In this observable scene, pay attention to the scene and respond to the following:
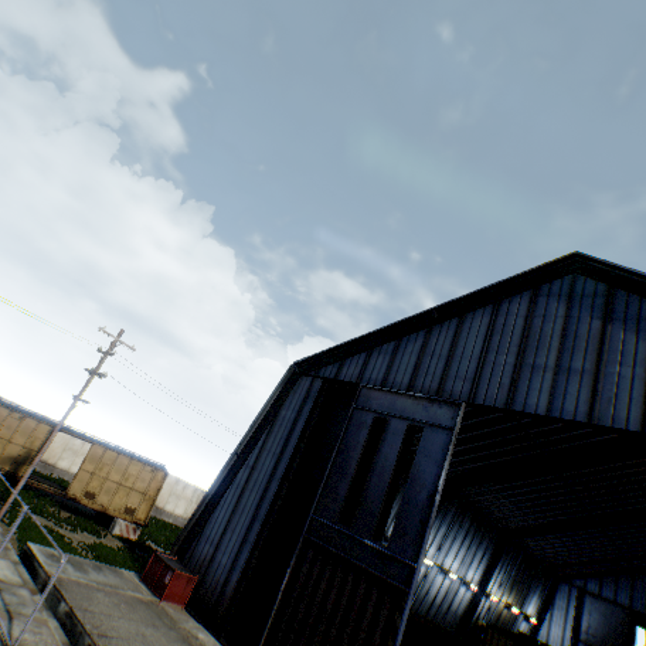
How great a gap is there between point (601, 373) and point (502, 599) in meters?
39.3

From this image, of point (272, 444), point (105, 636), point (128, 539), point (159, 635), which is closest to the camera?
point (105, 636)

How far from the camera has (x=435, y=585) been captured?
36.7 metres

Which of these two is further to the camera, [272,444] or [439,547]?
[439,547]

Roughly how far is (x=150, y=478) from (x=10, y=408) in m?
9.53

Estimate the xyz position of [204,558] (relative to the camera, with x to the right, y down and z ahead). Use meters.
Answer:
(-5.10, 9.97, 19.89)

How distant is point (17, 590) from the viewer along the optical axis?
46.0 feet

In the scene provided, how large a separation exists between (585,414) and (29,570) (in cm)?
1897

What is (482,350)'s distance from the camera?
1764 cm

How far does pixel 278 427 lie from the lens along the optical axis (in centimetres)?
2155

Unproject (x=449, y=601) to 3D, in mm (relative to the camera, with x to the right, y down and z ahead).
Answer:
(9912, 21973, 38736)

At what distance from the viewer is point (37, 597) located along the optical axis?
14258 mm

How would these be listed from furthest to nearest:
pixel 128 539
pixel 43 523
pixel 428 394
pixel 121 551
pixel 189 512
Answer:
pixel 189 512 > pixel 128 539 > pixel 121 551 > pixel 43 523 > pixel 428 394

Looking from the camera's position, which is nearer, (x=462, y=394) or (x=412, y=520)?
(x=412, y=520)

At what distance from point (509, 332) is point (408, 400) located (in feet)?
14.9

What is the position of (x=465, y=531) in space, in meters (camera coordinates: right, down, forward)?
(11.03, 16.27, 37.89)

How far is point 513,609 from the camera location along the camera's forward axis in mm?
46239

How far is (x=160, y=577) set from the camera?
60.7ft

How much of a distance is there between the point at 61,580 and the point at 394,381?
13.6 metres

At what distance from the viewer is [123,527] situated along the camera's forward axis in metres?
28.3

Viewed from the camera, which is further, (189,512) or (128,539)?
(189,512)

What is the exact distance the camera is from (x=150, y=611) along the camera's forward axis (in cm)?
1644

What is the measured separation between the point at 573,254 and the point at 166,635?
62.6 ft
